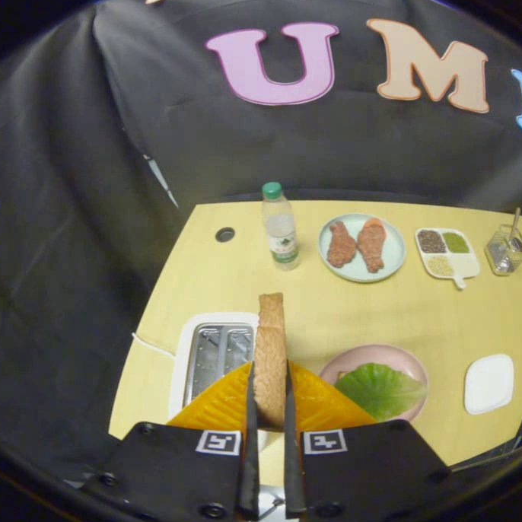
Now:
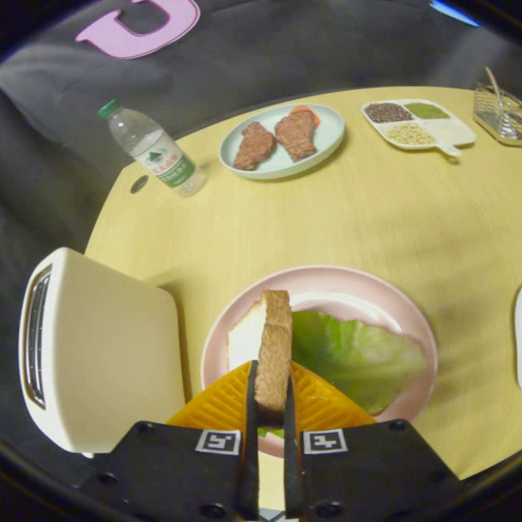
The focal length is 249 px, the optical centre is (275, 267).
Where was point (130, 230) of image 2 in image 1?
[222, 279]
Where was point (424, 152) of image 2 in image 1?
[444, 280]
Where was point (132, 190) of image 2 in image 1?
[218, 238]
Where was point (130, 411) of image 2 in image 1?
hidden
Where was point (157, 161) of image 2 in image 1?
[285, 245]
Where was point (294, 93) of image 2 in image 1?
[367, 190]
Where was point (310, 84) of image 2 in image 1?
[381, 185]
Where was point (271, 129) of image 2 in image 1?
[354, 236]
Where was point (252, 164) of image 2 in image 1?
[340, 264]
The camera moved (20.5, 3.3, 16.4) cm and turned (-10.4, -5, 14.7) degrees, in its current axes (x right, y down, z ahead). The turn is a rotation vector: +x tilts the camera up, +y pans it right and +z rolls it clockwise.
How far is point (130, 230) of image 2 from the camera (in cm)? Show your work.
Match in image 1: (222, 279)
Lens distortion: too large to triangulate
Depth by eye: about 42.0 cm
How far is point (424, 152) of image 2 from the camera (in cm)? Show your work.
Match in image 1: (444, 280)
Lens distortion: too large to triangulate
Depth by eye: about 27.0 cm
